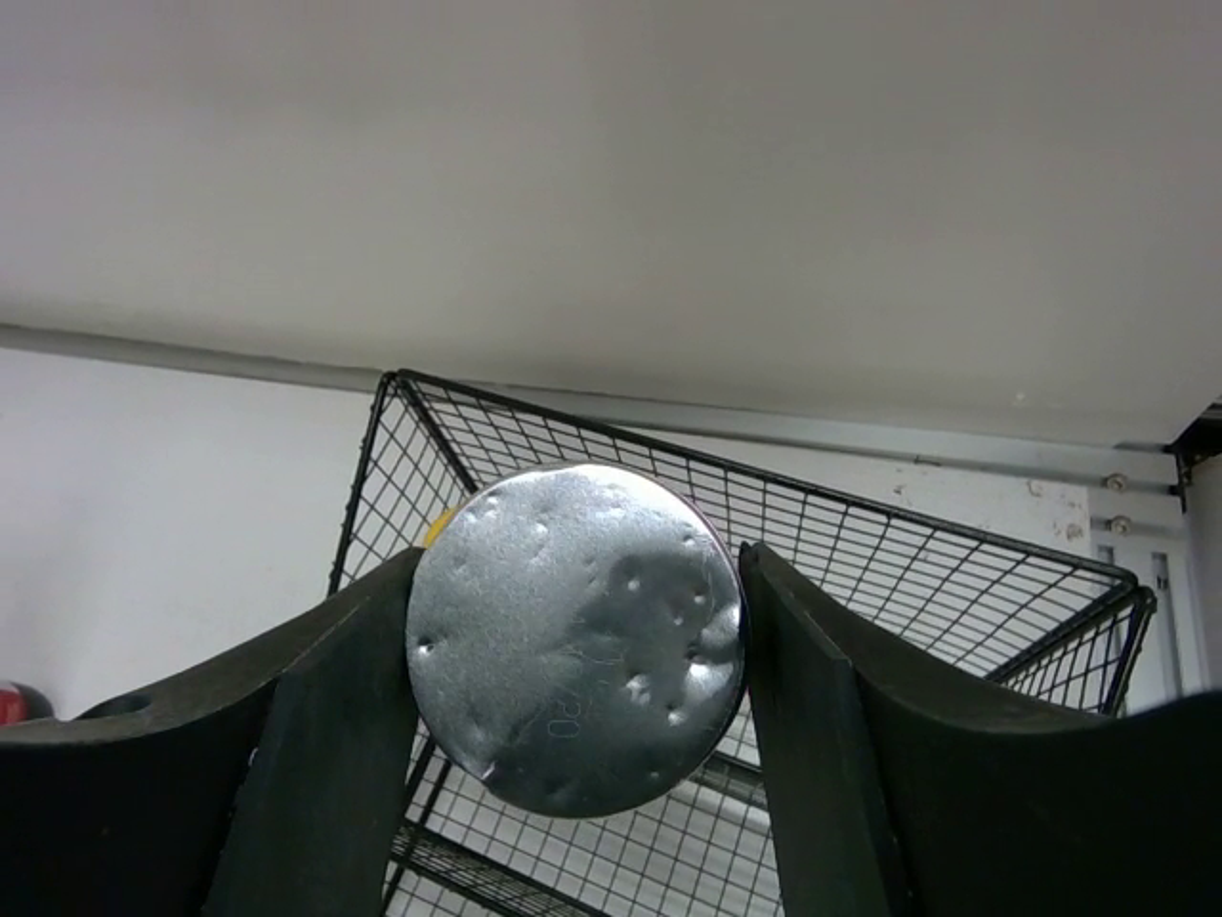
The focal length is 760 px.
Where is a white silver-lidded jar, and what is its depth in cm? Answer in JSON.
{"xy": [575, 612], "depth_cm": 12.4}
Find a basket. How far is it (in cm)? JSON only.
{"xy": [1079, 640], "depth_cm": 25.3}
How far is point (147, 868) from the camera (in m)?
0.061
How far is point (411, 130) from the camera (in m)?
0.374
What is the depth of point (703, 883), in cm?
38.8
